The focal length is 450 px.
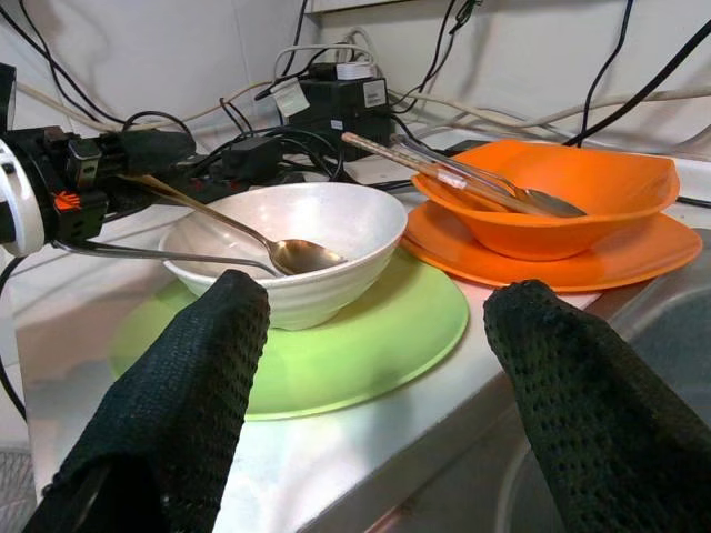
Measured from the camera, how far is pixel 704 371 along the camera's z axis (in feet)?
1.06

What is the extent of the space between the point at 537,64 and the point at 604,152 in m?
0.17

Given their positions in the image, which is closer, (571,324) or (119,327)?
(571,324)

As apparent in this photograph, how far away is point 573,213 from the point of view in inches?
14.57

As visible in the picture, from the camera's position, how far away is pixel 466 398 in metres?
0.23

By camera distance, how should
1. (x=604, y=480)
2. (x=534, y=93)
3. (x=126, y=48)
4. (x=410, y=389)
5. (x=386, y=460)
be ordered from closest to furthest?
(x=604, y=480), (x=386, y=460), (x=410, y=389), (x=534, y=93), (x=126, y=48)

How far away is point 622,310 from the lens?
0.29 m

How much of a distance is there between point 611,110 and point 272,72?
54.5 centimetres

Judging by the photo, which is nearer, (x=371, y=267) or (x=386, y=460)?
(x=386, y=460)

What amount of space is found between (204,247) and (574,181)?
0.32m

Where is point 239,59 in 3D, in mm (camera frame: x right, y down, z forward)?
(-191, -336, 729)

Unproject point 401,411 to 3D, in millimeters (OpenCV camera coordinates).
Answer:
(24, 77, 229)

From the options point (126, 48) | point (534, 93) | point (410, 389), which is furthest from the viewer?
point (126, 48)

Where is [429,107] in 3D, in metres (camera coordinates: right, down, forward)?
(0.107, -0.227, 0.646)

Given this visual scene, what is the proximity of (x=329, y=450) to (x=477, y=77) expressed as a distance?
515 mm

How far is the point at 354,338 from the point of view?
0.901 ft

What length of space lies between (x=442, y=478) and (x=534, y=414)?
0.433ft

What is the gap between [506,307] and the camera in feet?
0.32

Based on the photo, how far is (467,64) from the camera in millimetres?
576

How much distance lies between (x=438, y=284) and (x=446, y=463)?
0.434 feet

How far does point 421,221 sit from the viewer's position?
404 millimetres

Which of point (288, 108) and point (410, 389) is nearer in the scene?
point (410, 389)

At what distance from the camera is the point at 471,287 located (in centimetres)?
31.8
